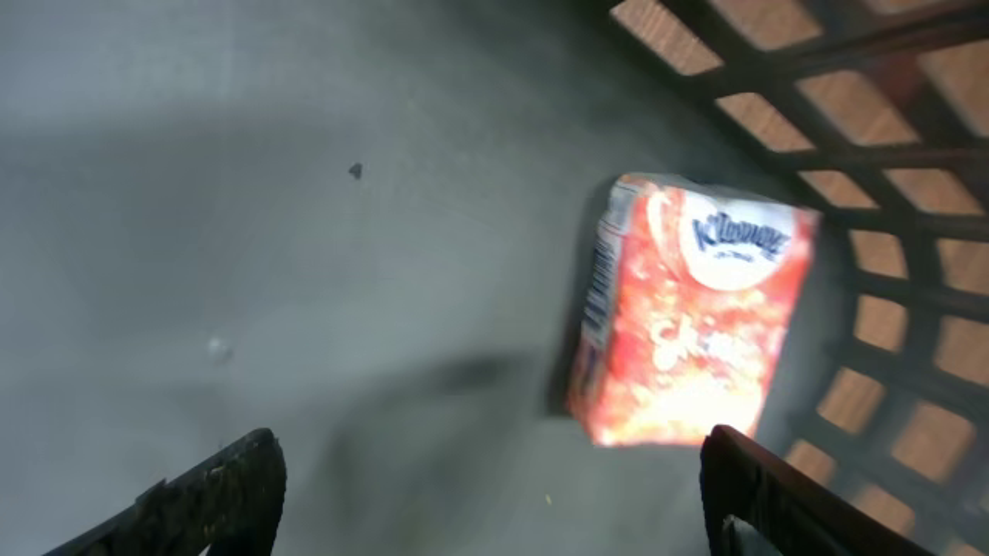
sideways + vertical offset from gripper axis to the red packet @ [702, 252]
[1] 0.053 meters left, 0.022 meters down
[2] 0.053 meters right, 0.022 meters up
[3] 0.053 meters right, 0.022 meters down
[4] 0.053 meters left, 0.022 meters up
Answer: [2] 0.053 meters right, 0.022 meters up
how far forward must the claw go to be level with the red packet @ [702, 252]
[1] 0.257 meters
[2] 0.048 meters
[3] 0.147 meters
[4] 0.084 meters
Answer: [2] 0.048 meters
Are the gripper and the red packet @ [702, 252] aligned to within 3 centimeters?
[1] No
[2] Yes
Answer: [1] No
